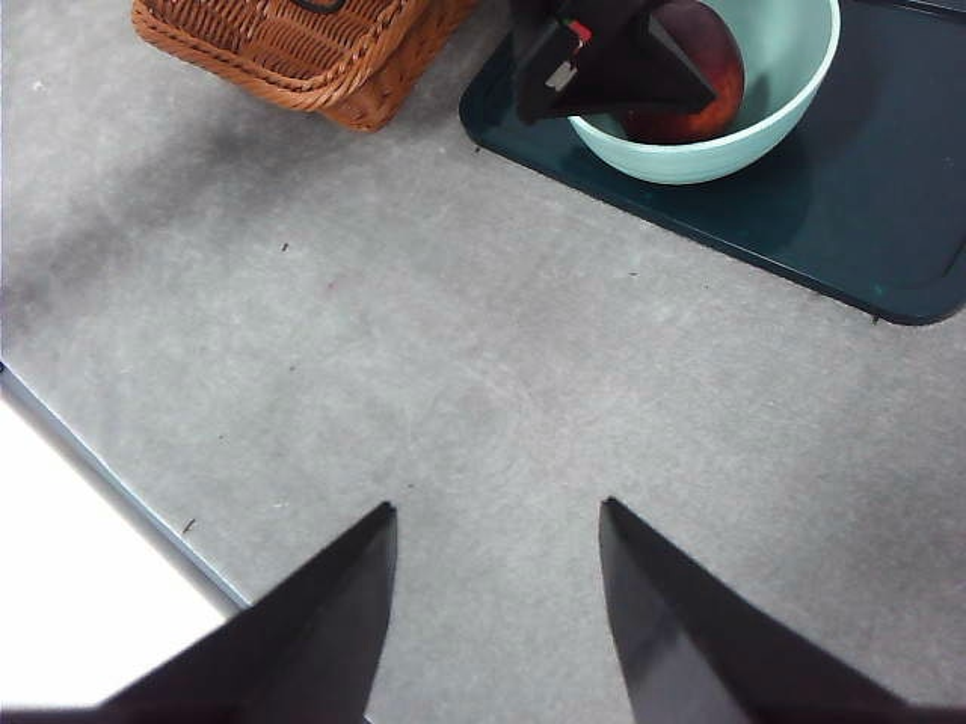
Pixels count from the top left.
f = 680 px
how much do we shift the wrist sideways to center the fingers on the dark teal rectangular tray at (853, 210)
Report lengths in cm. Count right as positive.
15.6
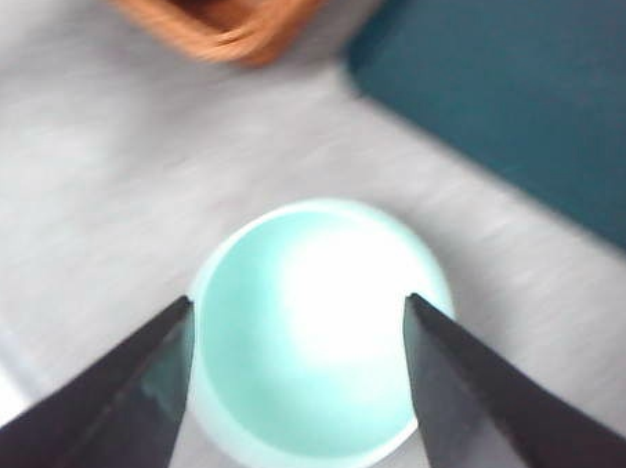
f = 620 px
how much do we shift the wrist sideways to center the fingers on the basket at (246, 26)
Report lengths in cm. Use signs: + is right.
-2.8
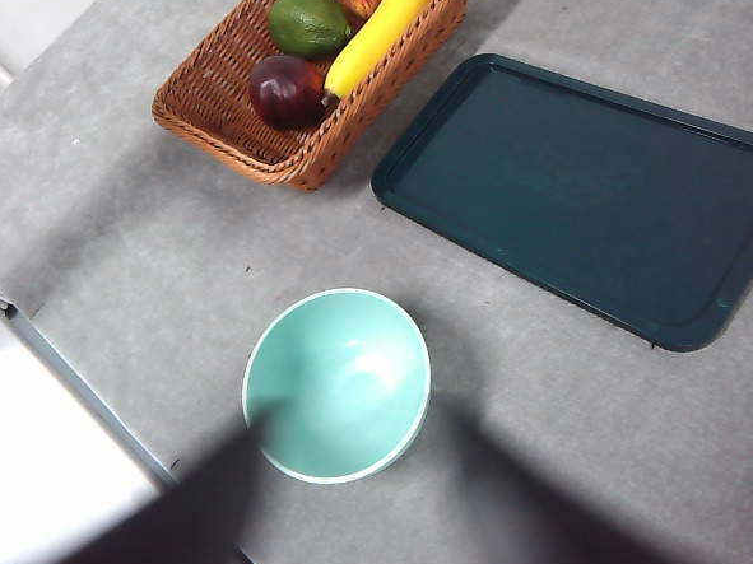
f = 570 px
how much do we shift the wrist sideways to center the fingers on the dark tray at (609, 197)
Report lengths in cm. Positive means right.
17.5
